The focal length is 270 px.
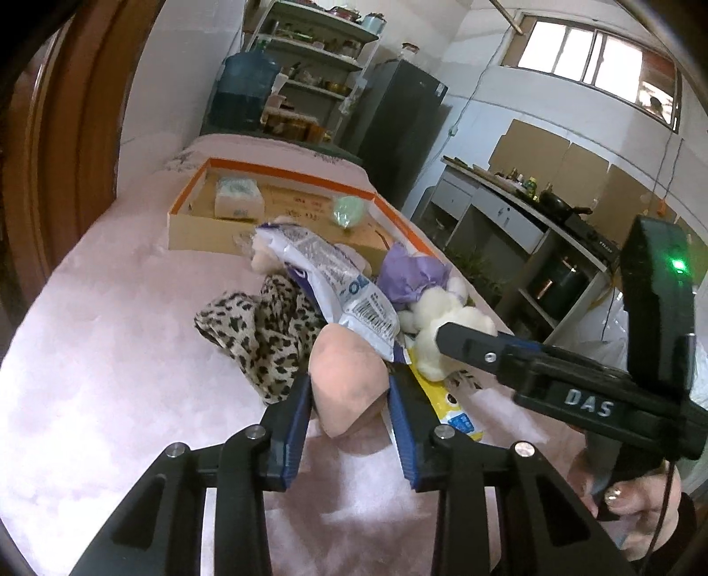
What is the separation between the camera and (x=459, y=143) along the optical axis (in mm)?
1954

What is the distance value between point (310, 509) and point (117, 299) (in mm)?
173

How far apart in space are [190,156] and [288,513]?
0.600 m

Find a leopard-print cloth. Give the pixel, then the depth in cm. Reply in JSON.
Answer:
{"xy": [261, 328], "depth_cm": 13.7}

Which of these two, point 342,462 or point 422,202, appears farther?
point 422,202

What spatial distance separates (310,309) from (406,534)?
0.461 ft

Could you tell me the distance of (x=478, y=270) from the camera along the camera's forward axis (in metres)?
1.442

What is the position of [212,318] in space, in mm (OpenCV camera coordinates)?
(-69, 5, 123)

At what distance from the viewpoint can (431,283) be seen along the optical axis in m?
0.191

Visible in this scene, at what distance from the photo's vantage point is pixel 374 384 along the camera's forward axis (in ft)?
0.360

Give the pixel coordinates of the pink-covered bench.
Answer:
(110, 377)

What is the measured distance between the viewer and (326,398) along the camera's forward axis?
10.7 centimetres

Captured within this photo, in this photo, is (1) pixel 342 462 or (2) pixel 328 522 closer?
(2) pixel 328 522

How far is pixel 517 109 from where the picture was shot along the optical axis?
1.407m

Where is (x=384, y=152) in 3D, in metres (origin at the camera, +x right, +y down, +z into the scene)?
(0.299, -1.399, 2.117)

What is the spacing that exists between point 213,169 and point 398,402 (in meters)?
0.411

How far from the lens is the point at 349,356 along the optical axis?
0.375 ft

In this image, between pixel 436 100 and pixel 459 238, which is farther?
pixel 436 100

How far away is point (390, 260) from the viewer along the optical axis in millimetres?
206
